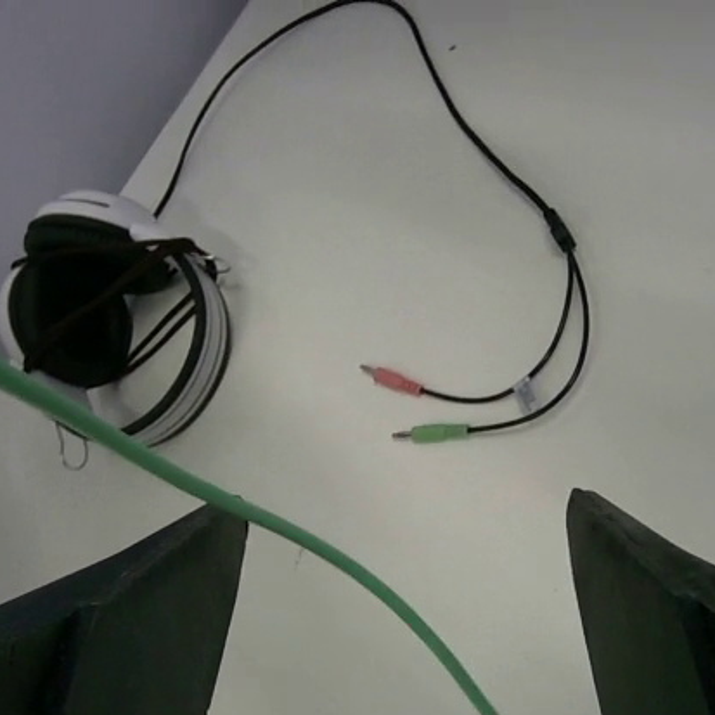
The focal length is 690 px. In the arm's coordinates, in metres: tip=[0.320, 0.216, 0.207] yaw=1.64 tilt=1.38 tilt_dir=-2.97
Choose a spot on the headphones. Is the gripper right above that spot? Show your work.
Headphones: at (101, 251)
Where the gripper would land: (621, 636)
Gap right in the image ≈ -0.303 m
Gap up in the image ≈ 0.276 m
Image right, in the arm's axes = (cos(yaw), sin(yaw)) = (cos(1.64), sin(1.64)) = (-0.069, 0.998)
Image up, in the arm's axes = (-sin(yaw), cos(yaw)) = (-0.998, -0.069)
Move = gap right × image right + gap up × image up = -0.303 × (-0.069, 0.998) + 0.276 × (-0.998, -0.069) = (-0.255, -0.321) m
New position = tip + move = (0.320, 0.216) + (-0.255, -0.321) = (0.065, -0.105) m
Length of the move = √((-0.255)² + (-0.321)²) = 0.410 m
Lined up (within 0.02 m)? 0.410 ≥ 0.02, so no
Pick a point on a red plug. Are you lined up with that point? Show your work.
Red plug: at (385, 376)
Where the gripper would land: (621, 636)
Gap right in the image ≈ -0.113 m
Gap up in the image ≈ 0.155 m
Image right, in the arm's axes = (cos(yaw), sin(yaw)) = (cos(1.64), sin(1.64)) = (-0.069, 0.998)
Image up, in the arm's axes = (-sin(yaw), cos(yaw)) = (-0.998, -0.069)
Move = gap right × image right + gap up × image up = -0.113 × (-0.069, 0.998) + 0.155 × (-0.998, -0.069) = (-0.147, -0.123) m
New position = tip + move = (0.320, 0.216) + (-0.147, -0.123) = (0.173, 0.093) m
Length of the move = √((-0.147)² + (-0.123)²) = 0.192 m
Lined up (within 0.02 m)? 0.192 ≥ 0.02, so no
